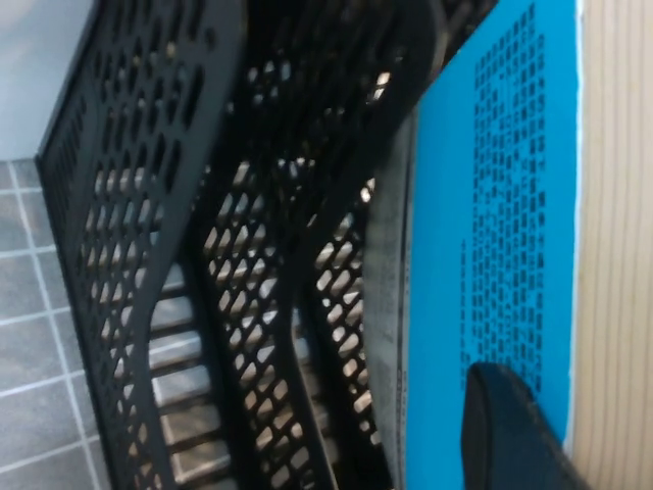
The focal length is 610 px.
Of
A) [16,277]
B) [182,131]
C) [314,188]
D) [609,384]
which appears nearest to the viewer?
[609,384]

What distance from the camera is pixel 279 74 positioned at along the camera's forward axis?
12.21 inches

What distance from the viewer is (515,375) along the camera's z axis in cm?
10.4

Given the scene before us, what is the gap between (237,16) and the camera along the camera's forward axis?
0.603 feet

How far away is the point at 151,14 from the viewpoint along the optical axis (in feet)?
0.77

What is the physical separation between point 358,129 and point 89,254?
0.18 meters

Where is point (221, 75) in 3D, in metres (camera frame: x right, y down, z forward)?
(-0.032, -0.057, 0.196)

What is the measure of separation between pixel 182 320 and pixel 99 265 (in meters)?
0.10

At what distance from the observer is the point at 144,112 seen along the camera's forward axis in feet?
0.84

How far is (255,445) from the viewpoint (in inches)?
15.79

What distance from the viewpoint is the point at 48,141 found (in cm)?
38.5

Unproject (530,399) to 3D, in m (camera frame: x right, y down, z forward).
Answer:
(0.032, 0.022, 0.095)

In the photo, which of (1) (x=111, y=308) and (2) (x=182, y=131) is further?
(1) (x=111, y=308)

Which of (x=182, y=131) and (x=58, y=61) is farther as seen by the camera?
(x=58, y=61)

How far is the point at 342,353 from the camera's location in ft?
1.30

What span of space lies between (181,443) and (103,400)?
0.06 meters

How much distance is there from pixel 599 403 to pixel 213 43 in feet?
0.52

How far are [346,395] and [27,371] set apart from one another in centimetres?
19.6

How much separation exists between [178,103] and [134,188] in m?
0.06

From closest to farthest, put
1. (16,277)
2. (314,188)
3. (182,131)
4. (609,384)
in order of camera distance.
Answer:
(609,384)
(182,131)
(314,188)
(16,277)

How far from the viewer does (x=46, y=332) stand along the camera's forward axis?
38.9 cm

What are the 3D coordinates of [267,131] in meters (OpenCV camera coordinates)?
(-0.029, -0.065, 0.326)
